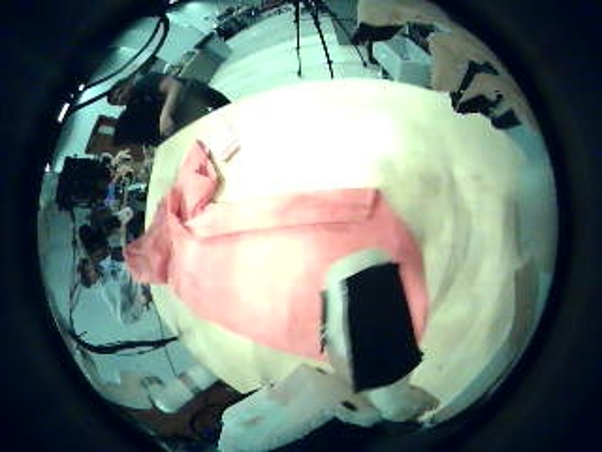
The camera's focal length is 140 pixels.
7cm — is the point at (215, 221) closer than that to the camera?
no
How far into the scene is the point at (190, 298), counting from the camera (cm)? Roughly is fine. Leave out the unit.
22
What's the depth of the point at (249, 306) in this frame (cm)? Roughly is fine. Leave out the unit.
18
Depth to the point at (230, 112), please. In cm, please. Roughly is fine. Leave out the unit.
22
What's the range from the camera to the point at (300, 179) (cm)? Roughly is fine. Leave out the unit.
17
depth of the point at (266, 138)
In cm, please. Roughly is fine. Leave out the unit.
19
